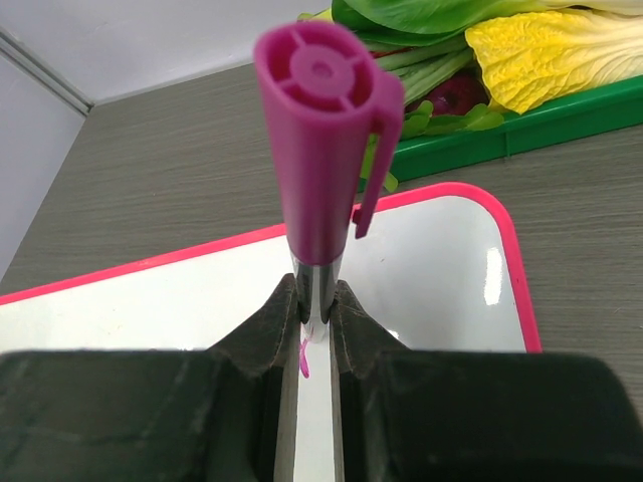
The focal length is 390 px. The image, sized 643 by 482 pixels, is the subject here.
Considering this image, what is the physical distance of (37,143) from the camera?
2.380 feet

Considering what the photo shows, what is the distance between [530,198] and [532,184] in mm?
14

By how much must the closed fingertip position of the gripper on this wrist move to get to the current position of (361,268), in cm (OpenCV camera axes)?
(2.0, -0.5, 2.7)

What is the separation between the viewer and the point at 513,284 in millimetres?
157

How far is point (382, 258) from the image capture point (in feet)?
0.57

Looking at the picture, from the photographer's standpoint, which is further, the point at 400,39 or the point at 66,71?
the point at 66,71

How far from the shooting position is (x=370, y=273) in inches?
6.93

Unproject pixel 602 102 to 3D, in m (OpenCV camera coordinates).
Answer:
(0.202, -0.100, 0.282)

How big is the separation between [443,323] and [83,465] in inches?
6.20

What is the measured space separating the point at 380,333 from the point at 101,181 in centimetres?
66.3

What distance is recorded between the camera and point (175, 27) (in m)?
0.61

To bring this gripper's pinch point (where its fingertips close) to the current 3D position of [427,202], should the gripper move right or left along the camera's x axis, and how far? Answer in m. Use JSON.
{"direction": "right", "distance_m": 0.046}

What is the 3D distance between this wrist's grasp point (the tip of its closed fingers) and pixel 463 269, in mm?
63

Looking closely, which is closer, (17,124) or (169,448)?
(169,448)

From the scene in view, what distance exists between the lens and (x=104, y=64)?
0.71 meters

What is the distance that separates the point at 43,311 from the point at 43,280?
15.77 inches

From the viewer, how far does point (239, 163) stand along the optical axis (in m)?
0.51

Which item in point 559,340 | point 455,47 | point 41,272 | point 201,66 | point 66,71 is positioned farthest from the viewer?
point 66,71

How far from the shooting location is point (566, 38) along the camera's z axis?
279mm

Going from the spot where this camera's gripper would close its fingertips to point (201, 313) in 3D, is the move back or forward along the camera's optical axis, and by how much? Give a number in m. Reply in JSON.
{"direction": "forward", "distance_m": 0.060}

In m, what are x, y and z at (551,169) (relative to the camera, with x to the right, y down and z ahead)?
(0.195, -0.061, 0.333)

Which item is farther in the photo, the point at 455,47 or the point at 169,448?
the point at 455,47

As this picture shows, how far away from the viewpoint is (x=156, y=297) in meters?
0.22

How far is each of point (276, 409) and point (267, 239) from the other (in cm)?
13.3

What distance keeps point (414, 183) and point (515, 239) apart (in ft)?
0.75

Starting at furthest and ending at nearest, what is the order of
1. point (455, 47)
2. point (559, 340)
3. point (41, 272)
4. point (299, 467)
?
point (41, 272) → point (455, 47) → point (559, 340) → point (299, 467)

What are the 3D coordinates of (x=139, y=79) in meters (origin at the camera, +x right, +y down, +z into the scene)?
(-0.343, -0.300, 0.727)
